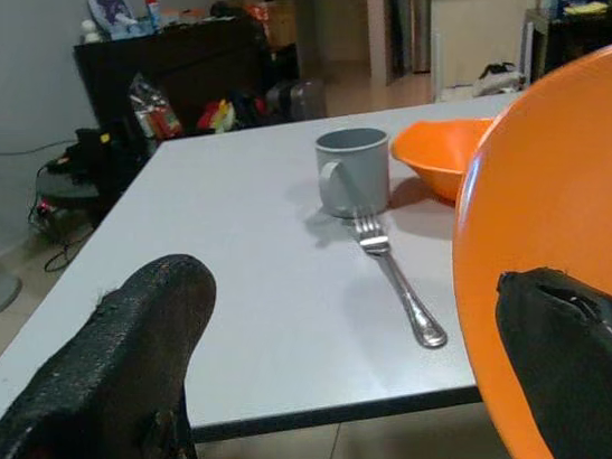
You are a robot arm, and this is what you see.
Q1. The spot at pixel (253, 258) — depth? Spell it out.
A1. Forty-five centimetres.

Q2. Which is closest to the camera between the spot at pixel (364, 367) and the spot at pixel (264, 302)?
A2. The spot at pixel (364, 367).

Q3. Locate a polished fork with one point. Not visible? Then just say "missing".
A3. (402, 287)

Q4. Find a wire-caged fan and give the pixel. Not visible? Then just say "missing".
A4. missing

